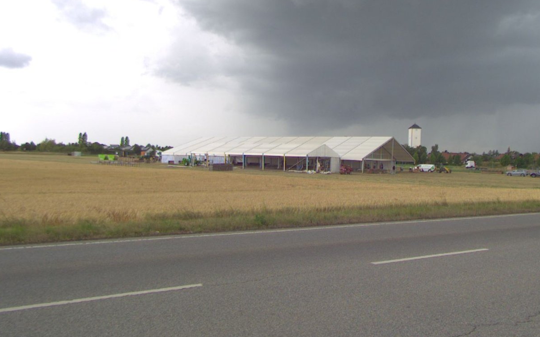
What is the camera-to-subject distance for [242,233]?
9633 millimetres

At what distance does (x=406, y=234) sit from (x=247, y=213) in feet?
15.6

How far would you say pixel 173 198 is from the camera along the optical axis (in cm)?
1664

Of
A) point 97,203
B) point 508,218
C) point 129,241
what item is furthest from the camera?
point 97,203

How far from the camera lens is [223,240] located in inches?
344

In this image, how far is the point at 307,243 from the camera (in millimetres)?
8476

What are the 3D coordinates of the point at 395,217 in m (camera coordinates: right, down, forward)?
(3.74, 1.40, 13.07)

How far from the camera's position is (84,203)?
14.9 meters

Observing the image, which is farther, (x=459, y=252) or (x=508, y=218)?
(x=508, y=218)

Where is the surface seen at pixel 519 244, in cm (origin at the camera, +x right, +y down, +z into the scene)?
(503, 146, 882)

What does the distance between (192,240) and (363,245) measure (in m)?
3.33

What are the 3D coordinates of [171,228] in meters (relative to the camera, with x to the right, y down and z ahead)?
(-2.20, 1.30, 9.93)

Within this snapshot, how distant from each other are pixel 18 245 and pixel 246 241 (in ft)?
13.2

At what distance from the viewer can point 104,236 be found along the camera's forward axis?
8898 millimetres

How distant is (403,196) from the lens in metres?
19.4

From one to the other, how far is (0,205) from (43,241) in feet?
21.2

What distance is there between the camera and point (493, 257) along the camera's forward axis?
744cm

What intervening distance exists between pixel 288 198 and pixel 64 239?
394 inches

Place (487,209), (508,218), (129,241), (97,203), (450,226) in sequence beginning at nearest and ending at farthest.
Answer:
(129,241)
(450,226)
(508,218)
(97,203)
(487,209)

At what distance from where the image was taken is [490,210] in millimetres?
15589

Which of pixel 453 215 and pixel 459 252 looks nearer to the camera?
pixel 459 252

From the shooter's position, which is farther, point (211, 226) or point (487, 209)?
point (487, 209)

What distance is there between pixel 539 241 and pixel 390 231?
120 inches
